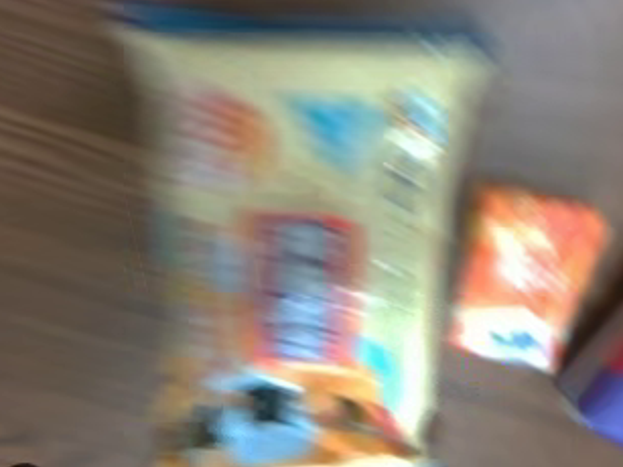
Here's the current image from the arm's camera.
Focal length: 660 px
**Question:** I want to know how far pixel (309, 254) is from the camera.
**Answer:** around 26.8 centimeters

**Question:** What's the camera's distance to pixel (591, 384)?
**Answer:** around 27.0 centimeters

**Question:** At what distance from the camera does pixel (520, 425) appear?
**Answer:** around 32.3 centimeters

**Question:** Compute the depth of pixel (193, 453) in camera coordinates.
**Answer:** around 31.2 centimeters

**Question:** I'd like the distance from the camera to pixel (45, 47).
**Answer:** around 29.8 centimeters

